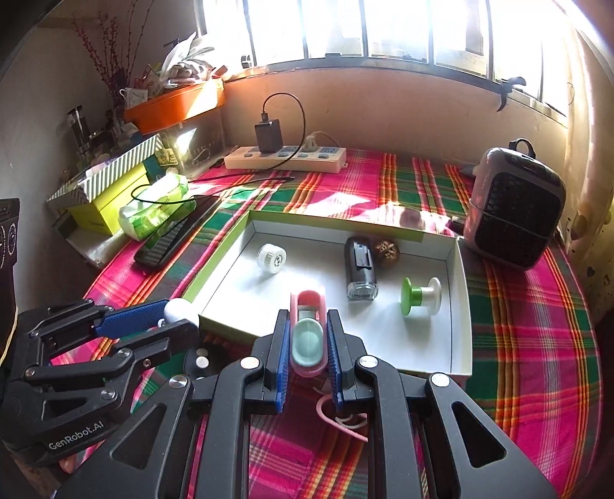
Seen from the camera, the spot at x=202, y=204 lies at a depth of 36.0 cm.
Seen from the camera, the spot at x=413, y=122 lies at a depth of 40.7 cm.
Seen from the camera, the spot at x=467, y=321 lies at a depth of 14.9 cm.
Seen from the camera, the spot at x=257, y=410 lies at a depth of 6.5 cm.
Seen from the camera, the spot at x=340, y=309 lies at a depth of 20.8 cm.
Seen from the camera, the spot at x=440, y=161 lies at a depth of 42.7 cm.
